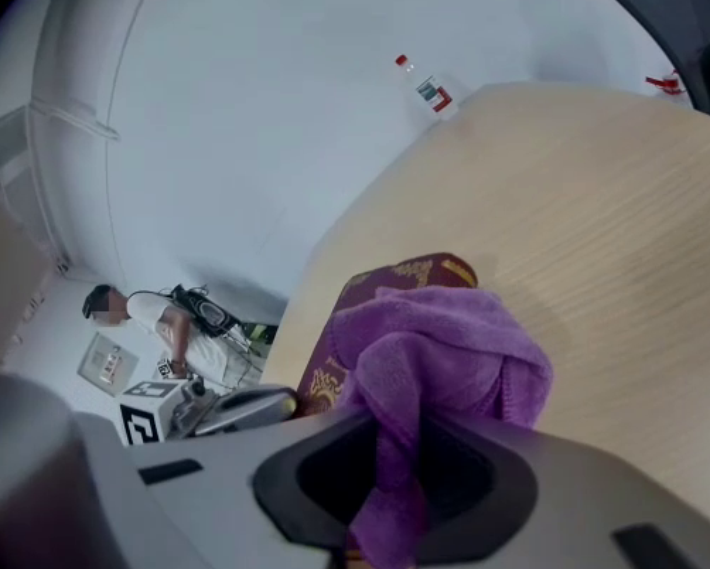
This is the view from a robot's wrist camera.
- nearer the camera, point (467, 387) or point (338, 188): point (467, 387)
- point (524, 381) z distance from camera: 3 in
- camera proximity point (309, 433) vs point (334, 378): point (309, 433)
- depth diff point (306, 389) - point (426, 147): -12 in
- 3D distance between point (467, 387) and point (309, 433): 3 in
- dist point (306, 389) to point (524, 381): 8 in
